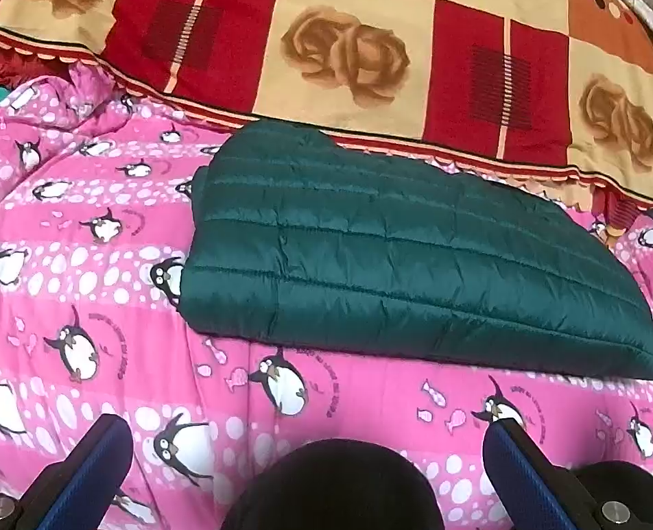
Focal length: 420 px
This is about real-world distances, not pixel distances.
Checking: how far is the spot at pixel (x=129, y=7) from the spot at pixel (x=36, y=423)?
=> 61.9 cm
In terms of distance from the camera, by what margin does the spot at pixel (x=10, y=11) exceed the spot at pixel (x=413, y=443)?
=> 10.3 cm
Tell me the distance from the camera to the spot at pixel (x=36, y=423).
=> 24.8 cm
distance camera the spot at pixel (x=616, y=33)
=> 60.2 cm
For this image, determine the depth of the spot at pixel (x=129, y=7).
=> 53.7 cm
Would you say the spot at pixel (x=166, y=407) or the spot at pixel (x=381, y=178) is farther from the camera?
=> the spot at pixel (x=381, y=178)
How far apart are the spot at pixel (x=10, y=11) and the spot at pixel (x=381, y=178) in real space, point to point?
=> 57.3 cm
